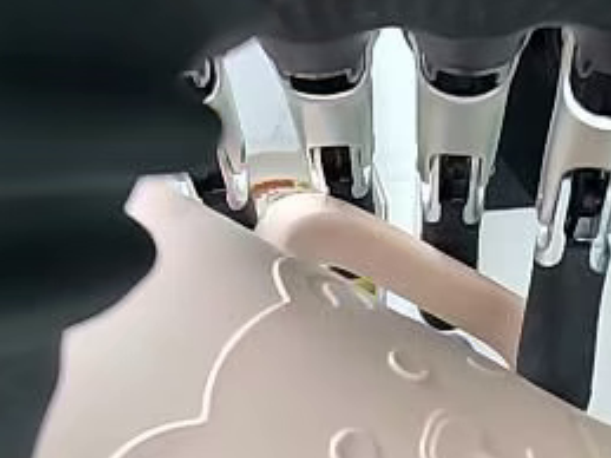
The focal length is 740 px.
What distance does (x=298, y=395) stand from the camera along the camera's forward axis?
9.8 cm

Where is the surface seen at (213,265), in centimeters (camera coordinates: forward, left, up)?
(11.0, 1.3, -0.6)

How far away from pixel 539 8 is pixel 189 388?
0.203ft

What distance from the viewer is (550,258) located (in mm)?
130

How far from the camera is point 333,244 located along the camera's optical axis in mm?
151

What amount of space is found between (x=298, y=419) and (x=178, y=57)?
5.2cm

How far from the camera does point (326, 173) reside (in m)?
0.166

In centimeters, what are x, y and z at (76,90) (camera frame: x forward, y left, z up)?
(5.6, 1.6, 0.9)

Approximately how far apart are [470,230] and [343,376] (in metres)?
0.083

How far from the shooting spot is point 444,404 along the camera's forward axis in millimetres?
100

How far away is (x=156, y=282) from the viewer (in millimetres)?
107

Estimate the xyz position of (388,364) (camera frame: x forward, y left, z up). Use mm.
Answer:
(104, -12, -19)

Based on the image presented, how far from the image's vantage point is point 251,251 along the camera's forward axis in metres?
0.113

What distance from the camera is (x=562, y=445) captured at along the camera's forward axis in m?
0.100

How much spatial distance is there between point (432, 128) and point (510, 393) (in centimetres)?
6.6

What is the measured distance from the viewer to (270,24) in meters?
0.078

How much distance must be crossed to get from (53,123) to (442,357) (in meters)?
0.068
